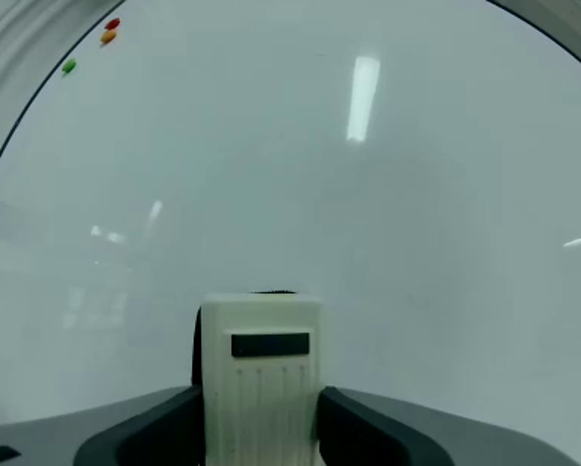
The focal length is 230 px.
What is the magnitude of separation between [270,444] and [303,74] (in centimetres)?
25.5

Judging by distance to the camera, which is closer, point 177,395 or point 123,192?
point 177,395

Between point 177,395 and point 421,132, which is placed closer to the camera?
point 177,395

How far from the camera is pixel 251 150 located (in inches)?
6.24

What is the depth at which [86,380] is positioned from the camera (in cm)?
10.8

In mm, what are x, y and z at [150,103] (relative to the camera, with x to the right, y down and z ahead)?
(-122, -122, 180)

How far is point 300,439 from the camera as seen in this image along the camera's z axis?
0.073 metres

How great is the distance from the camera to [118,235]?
14.1cm

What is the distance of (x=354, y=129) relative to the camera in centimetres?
16.9

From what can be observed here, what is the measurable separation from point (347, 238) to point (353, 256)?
1.2 centimetres

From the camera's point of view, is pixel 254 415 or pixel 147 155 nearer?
pixel 254 415

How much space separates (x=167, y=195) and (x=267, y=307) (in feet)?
0.364

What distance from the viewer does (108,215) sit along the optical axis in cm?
14.7

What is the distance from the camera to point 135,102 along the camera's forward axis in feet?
0.603

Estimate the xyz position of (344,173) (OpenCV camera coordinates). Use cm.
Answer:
(3.6, -4.1, 15.5)

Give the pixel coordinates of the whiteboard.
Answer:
(424, 173)

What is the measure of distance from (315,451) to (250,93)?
0.240m

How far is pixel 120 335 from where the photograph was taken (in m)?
0.119

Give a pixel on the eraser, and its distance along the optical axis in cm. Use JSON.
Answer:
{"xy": [260, 379], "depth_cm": 7.8}
